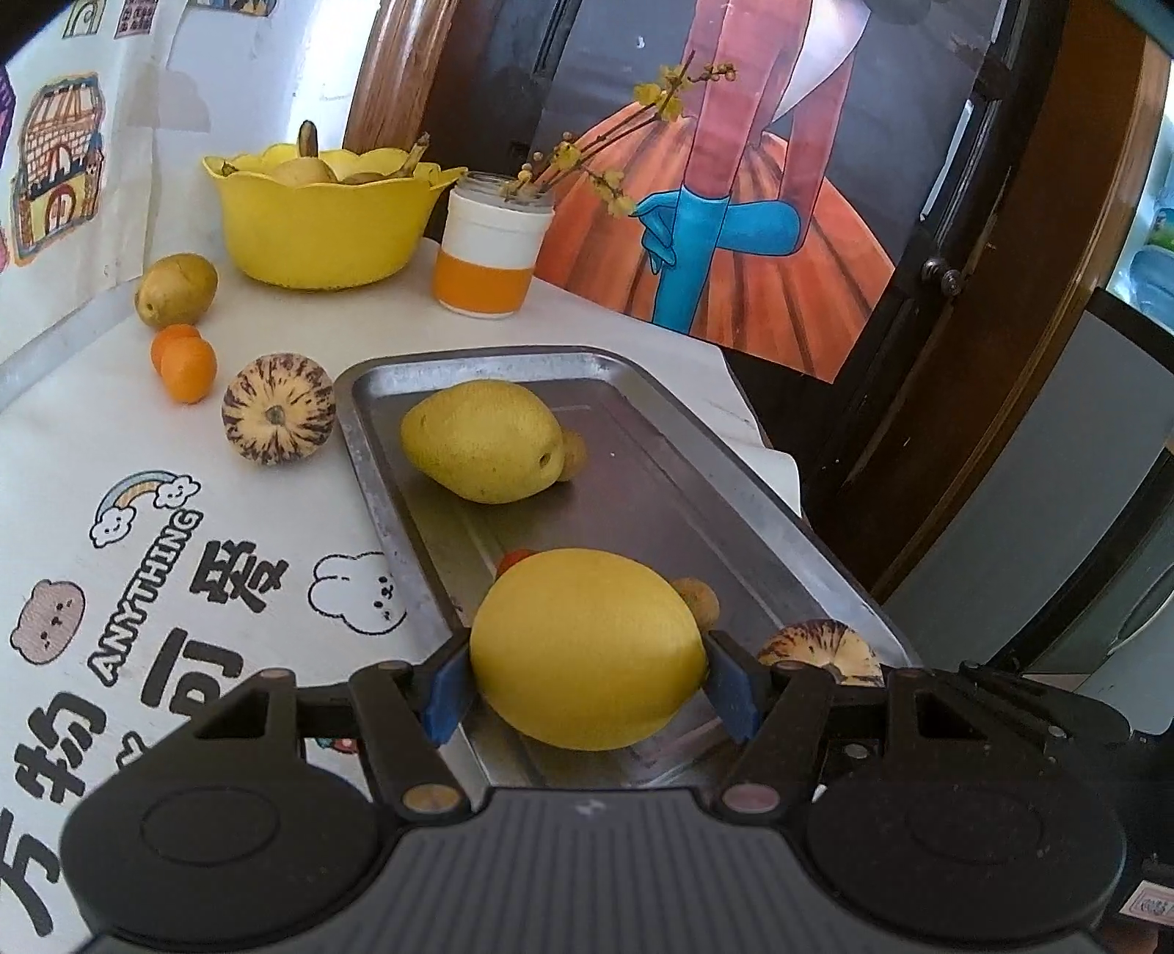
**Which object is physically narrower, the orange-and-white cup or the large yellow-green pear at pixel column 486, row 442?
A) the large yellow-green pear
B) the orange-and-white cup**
A

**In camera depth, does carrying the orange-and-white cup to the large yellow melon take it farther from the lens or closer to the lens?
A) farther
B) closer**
B

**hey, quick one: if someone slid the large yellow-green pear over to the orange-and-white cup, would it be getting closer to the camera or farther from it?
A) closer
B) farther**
B

